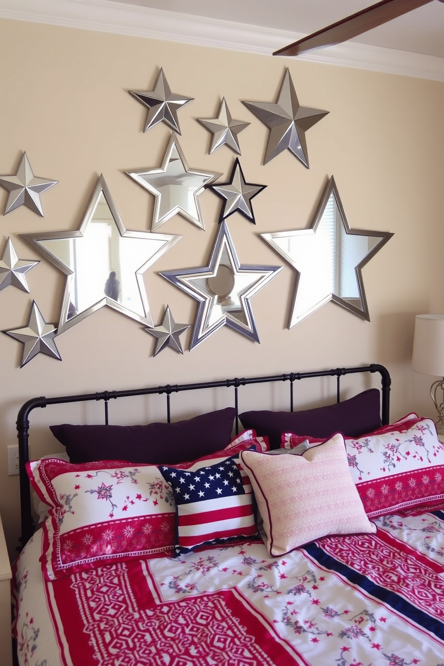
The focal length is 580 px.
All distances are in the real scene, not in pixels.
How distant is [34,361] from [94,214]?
0.63 metres

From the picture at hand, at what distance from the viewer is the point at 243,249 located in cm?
257

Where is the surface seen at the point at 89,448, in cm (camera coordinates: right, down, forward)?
(-49, 43, 217)

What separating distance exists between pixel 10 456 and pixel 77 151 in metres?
1.22

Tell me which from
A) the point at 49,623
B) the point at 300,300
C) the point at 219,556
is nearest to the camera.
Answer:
the point at 49,623

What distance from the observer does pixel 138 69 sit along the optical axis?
7.66 ft

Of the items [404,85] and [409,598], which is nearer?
[409,598]

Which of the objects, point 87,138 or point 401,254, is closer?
point 87,138

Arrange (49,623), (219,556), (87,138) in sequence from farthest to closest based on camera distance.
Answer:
(87,138)
(219,556)
(49,623)

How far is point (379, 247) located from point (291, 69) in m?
0.93

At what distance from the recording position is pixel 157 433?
2.28m

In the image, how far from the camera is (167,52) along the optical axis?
7.78ft

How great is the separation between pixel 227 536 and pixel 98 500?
449 mm

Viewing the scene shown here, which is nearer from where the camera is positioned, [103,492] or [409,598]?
[409,598]

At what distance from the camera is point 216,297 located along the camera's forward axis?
8.31 feet

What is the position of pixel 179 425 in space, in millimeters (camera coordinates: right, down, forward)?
(-173, 373, 2340)

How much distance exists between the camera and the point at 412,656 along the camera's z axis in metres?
1.38

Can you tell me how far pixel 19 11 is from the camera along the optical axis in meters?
2.14

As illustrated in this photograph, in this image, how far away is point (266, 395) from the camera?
2.69 meters

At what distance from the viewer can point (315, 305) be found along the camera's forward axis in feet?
8.95

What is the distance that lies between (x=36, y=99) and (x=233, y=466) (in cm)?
156

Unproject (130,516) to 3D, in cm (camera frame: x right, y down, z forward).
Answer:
(-30, 60, 191)

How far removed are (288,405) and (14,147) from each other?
63.4 inches
